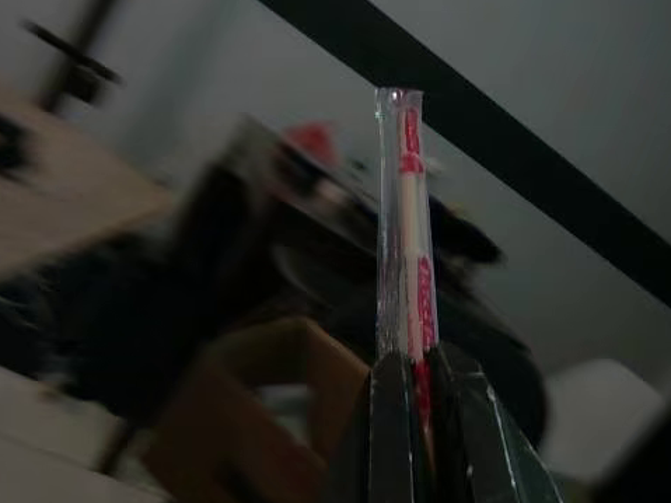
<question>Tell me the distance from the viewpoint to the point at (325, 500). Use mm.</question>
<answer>About 74 mm</answer>
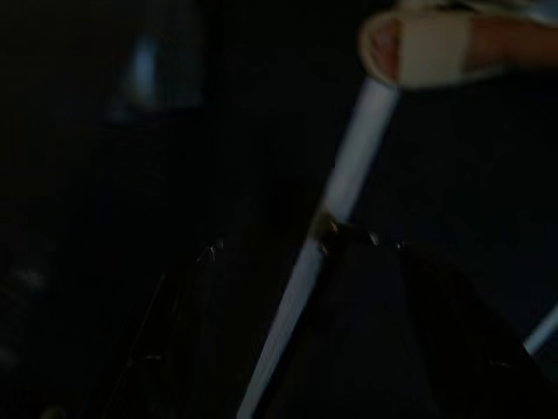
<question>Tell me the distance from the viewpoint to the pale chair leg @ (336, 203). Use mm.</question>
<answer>About 647 mm</answer>
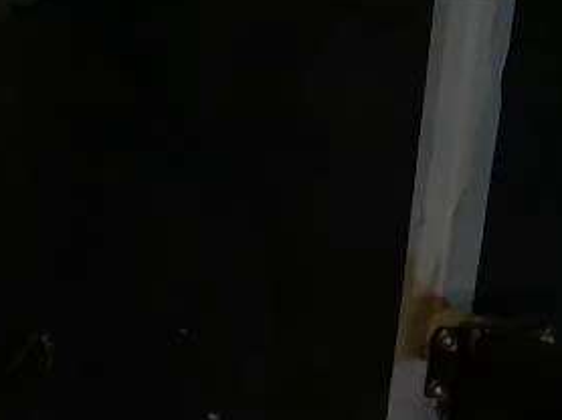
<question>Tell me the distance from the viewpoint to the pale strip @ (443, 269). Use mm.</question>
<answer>About 611 mm</answer>
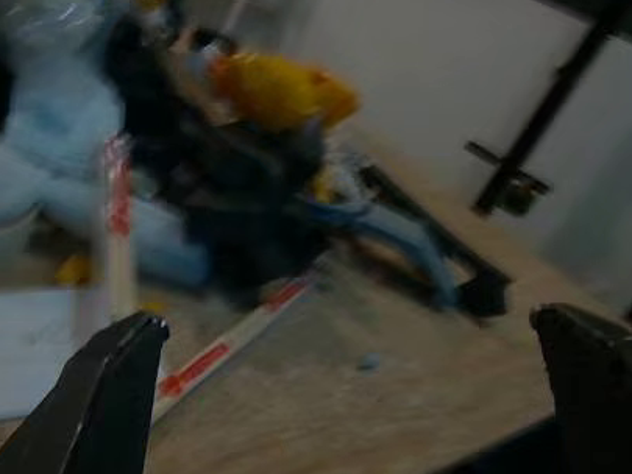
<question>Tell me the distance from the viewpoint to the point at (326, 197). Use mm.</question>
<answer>About 392 mm</answer>
